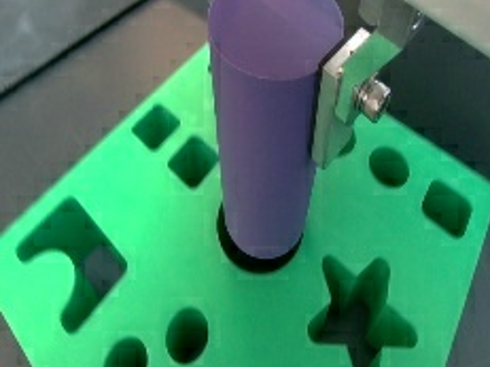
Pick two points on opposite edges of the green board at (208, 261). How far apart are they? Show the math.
Actual span ≈ 24.9 cm
Edge pixels: (32, 207), (452, 337)
Apparent span = √((452 − 32)² + (337 − 207)²) = 440 px
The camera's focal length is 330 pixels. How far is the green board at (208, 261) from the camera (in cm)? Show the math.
Distance = focal length × actual span ÷ apparent span = 330 × 24.9 ÷ 440 = 18.7 cm
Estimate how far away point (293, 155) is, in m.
0.13
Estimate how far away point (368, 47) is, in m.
0.11
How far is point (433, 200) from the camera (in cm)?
22.6
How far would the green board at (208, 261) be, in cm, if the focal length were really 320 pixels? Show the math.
Distance = focal length × actual span ÷ apparent span = 320 × 24.9 ÷ 440 = 18.1 cm
